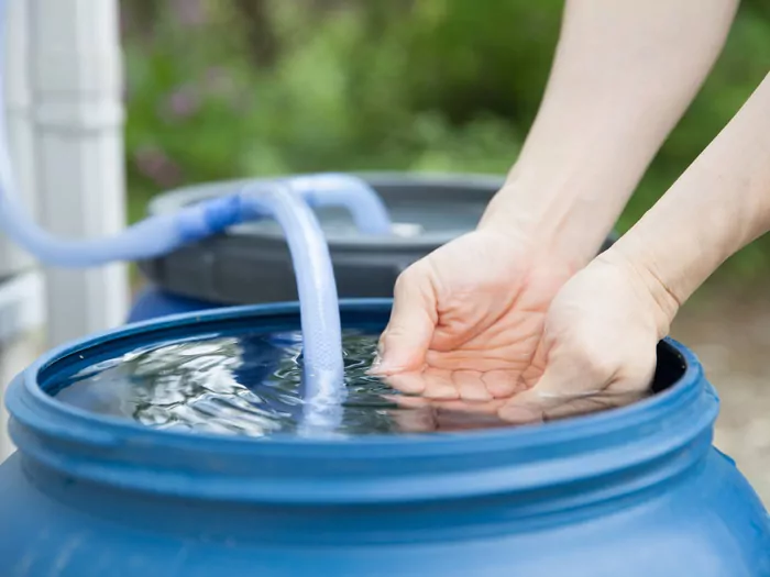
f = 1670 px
[request] Find the depth of the barrel rim seen at [353, 458].
[reply] 34.4 inches
[request] Find the depth of point [59, 484].
[reply] 37.2 inches
[request] Find the depth of point [732, 170].
[reply] 43.5 inches
[request] Find the depth of point [293, 217].
[reply] 51.3 inches
[request] Find the depth of point [86, 351].
[reply] 44.6 inches
[request] how far away is the barrel rim seen at [353, 458] from point [732, 170]
[reply] 14.8 inches
[request] Checking: how far is point [293, 217] from point [59, 484]?
[reply] 16.1 inches
